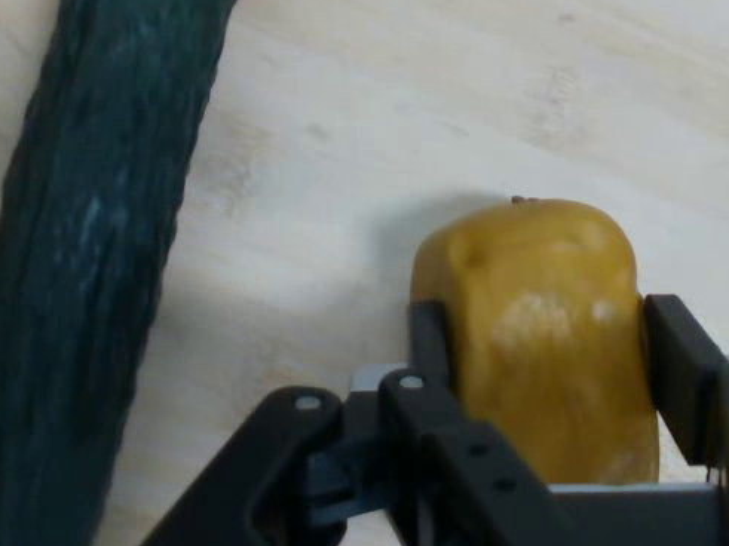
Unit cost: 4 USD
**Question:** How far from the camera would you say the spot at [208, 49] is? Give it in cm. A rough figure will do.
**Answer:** 19

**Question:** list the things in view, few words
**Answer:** yellow rounded object, long dark green ridged object, black gripper, pale wood-grain surface

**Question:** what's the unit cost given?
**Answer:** The unit cost is 4 USD.

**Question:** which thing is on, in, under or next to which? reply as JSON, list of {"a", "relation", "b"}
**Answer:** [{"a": "yellow rounded object", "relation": "in", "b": "black gripper jaws"}, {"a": "long dark green ridged object", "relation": "on", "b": "pale wood-grain surface"}]

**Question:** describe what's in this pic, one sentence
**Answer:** A black gripper has its jaws around a yellow rounded object on a pale wood-grain surface, with a long dark green ridged object, likely a cucumber, at the left.

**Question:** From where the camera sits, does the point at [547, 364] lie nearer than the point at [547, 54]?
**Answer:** yes

